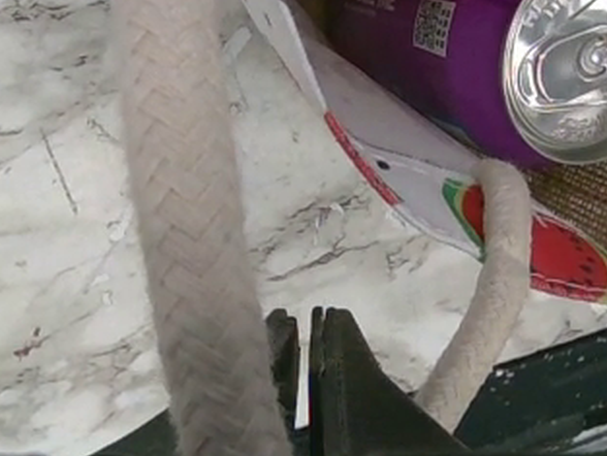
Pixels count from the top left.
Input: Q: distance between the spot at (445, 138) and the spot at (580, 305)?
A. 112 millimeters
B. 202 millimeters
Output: B.
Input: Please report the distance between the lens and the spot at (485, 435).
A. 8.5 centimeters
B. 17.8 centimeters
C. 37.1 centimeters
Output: C.
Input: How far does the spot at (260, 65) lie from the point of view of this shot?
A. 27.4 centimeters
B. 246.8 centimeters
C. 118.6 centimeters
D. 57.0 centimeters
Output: A.
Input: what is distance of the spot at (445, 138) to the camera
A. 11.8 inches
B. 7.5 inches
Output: B.
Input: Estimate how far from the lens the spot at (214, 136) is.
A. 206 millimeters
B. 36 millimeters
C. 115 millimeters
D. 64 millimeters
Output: D.
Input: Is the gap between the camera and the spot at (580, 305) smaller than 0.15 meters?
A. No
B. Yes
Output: A.
